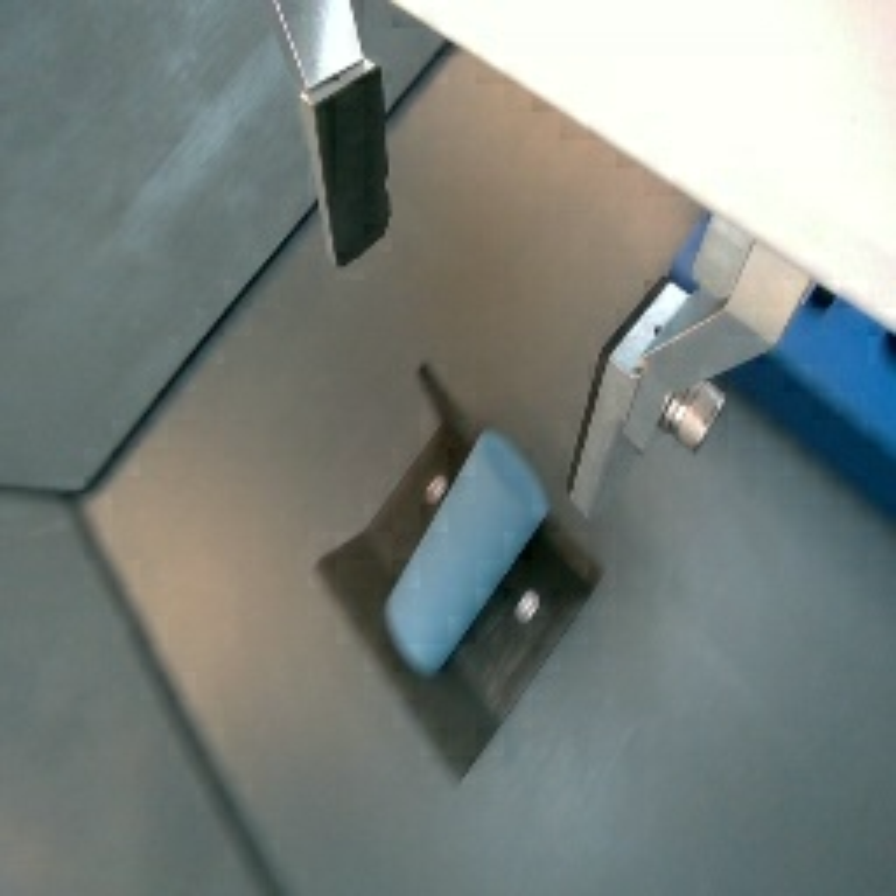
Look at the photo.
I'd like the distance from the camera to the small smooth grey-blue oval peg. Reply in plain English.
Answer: It's about 25.3 cm away.
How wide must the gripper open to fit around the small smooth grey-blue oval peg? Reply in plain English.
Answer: My estimate is 4.4 cm.
